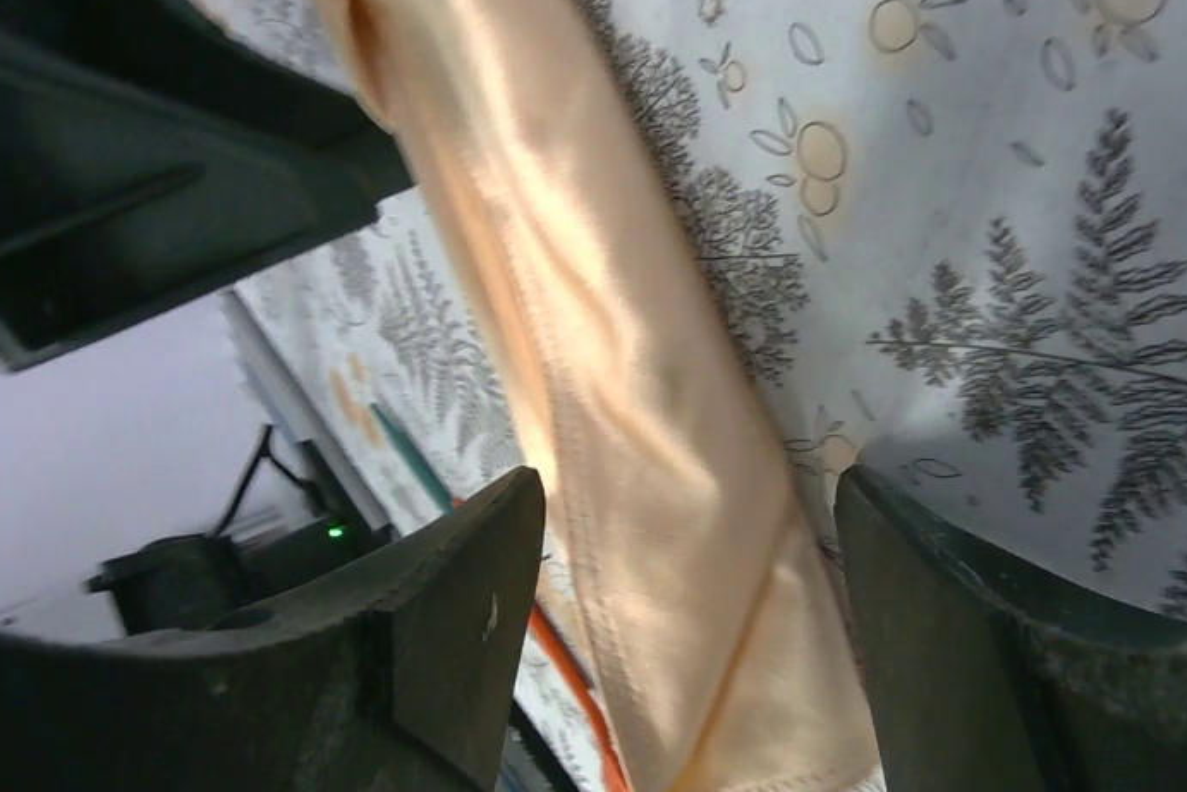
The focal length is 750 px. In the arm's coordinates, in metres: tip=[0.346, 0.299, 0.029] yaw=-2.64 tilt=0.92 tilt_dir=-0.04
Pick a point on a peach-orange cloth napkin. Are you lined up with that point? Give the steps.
Peach-orange cloth napkin: pixel (720, 662)
Going straight down, the gripper lands at: (743, 453)
Error right in the picture ≈ 0.005 m (as if seen from straight overhead; perspective puts the point's pixel left of the landing spot)
Error up in the picture ≈ -0.049 m
Picture right, in the arm's axes = (cos(yaw), sin(yaw)) = (cos(-2.64), sin(-2.64)) = (-0.877, -0.481)
Picture up, in the arm's axes = (-sin(yaw), cos(yaw)) = (0.481, -0.877)
Move = error right * picture right + error up * picture up = 0.005 * (-0.877, -0.481) + (-0.049) * (0.481, -0.877) = (-0.028, 0.041) m
New position = tip + move = (0.346, 0.299) + (-0.028, 0.041) = (0.318, 0.340) m
Distance to move = sqrt((-0.028)^2 + 0.041^2) = 0.050 m
Lined up (within 0.02 m)? 0.050 >= 0.02, so no
